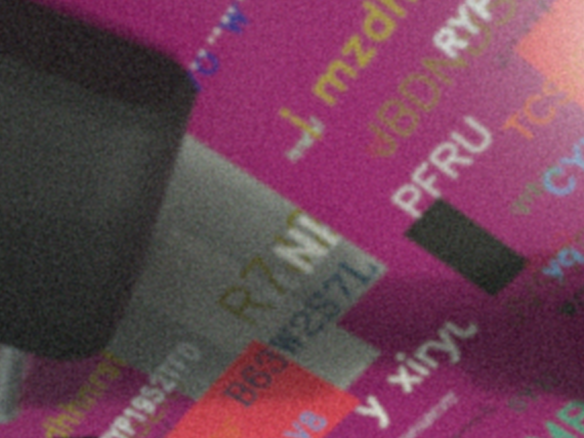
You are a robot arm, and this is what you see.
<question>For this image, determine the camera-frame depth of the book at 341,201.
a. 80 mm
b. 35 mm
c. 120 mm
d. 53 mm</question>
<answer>a. 80 mm</answer>
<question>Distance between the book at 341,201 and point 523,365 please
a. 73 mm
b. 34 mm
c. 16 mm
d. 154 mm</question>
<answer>b. 34 mm</answer>
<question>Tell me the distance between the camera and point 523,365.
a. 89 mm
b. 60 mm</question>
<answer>a. 89 mm</answer>
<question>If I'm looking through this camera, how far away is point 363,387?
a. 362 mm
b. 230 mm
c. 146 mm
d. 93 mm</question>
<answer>d. 93 mm</answer>
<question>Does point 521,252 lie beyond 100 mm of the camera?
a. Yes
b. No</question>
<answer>b. No</answer>
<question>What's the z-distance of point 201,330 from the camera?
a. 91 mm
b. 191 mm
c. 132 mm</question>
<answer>a. 91 mm</answer>
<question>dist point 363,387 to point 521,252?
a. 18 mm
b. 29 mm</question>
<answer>b. 29 mm</answer>
